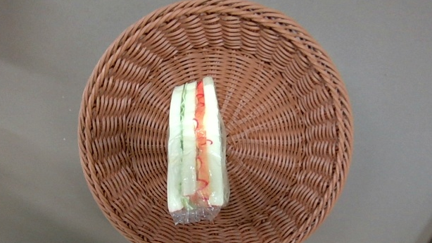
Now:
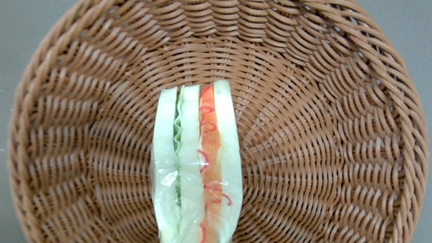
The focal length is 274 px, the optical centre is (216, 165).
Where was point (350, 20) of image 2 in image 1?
[292, 31]
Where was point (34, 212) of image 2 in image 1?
[96, 174]
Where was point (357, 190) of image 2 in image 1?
[314, 144]
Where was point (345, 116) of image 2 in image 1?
[301, 94]
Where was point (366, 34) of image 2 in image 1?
[303, 39]
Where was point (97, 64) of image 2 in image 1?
[131, 72]
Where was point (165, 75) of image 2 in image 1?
[176, 76]
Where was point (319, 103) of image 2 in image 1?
[283, 86]
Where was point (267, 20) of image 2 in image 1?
[241, 34]
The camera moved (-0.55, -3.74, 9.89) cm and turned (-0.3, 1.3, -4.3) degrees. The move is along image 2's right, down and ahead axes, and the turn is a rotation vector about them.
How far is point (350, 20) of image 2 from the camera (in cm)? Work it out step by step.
Match in image 1: (292, 31)
Lens distortion: small
Corrected for the turn = (292, 31) rotated by (0.3, -1.3, 4.3) degrees = (295, 36)
Parallax in x = 295 - 350 = -55 px
Pixels from centre = 295 - 216 = 79 px
Depth = (focal length * move right - pixels from centre * move ahead) / parallax = (274 * (-0.55) - 79 * 9.89) / (-55) = (-150.7 - 781.31) / (-55) = -932.01 / (-55) = 16.9 cm
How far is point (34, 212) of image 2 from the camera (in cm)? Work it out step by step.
Match in image 1: (96, 174)
Lens distortion: small
Corrected for the turn = (96, 174) rotated by (0.3, -1.3, 4.3) degrees = (88, 163)
Parallax in x = 88 - 34 = 54 px
Pixels from centre = 88 - 216 = -128 px
Depth = (focal length * move right - pixels from centre * move ahead) / parallax = (274 * (-0.55) - (-128) * 9.89) / 54 = (-150.7 - (-1265.92)) / 54 = 1115.22 / 54 = 20.7 cm
